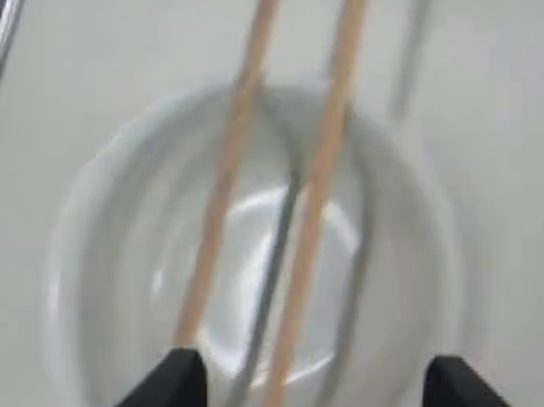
Which is the more distant of the spot at pixel (x=76, y=318) and the spot at pixel (x=115, y=64)? Answer in a sentence.
Between the spot at pixel (x=76, y=318) and the spot at pixel (x=115, y=64), the one lying at greater depth is the spot at pixel (x=115, y=64).

Which is the more distant of the spot at pixel (x=43, y=227) and the spot at pixel (x=328, y=102)? Answer in a sentence.
Between the spot at pixel (x=43, y=227) and the spot at pixel (x=328, y=102), the one lying at greater depth is the spot at pixel (x=43, y=227).

More than 16 cm between the camera and the spot at pixel (x=433, y=149)?
Yes

Please compute the straight-line distance between the spot at pixel (x=76, y=318) and the spot at pixel (x=10, y=207). Answer in a sentence.
The direct distance between the spot at pixel (x=76, y=318) and the spot at pixel (x=10, y=207) works out to 8.1 cm.

Camera-to-spot at pixel (x=223, y=158) range? Answer in a sentence.
From where the picture was taken, the spot at pixel (x=223, y=158) is about 26.9 cm away.

Please determine how far apart the spot at pixel (x=115, y=64) and the spot at pixel (x=328, y=102) are. Answer in a sentence.
Measured point to point, the spot at pixel (x=115, y=64) and the spot at pixel (x=328, y=102) are 10.0 cm apart.

